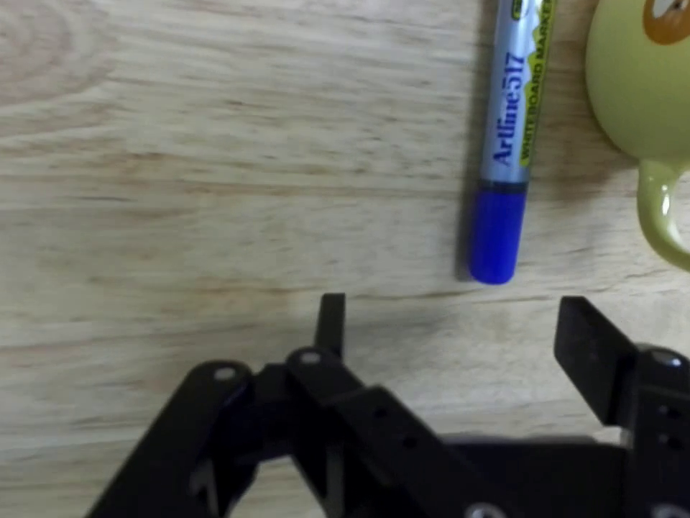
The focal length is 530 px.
depth order the spot at pixel (599, 351) vs the spot at pixel (512, 444) - farther ... spot at pixel (599, 351)
the spot at pixel (504, 188) depth from viewpoint (cm) ... 18.9
viewer distance to the spot at pixel (569, 39) (cm) ... 19.3
depth of the spot at pixel (431, 321) (cm) ... 21.2
